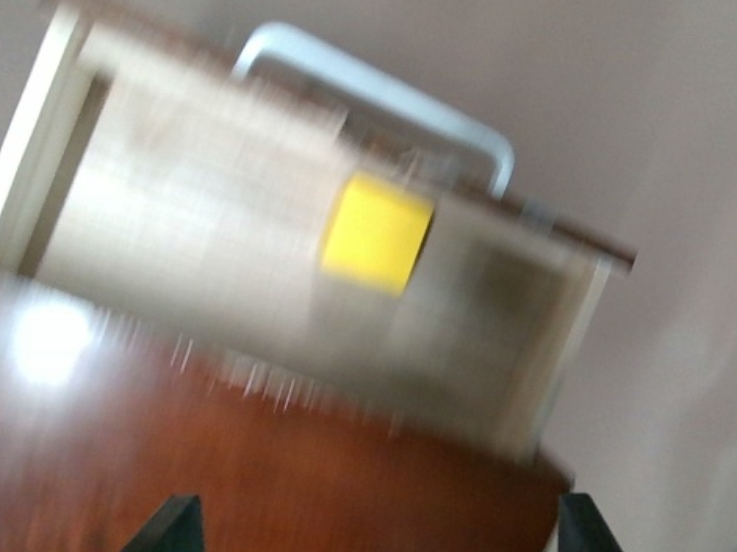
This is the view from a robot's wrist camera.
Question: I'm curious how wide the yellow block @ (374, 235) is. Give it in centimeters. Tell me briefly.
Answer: Probably around 5.4 centimetres.

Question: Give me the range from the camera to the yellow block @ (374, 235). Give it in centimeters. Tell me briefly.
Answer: It's 35.4 centimetres away.

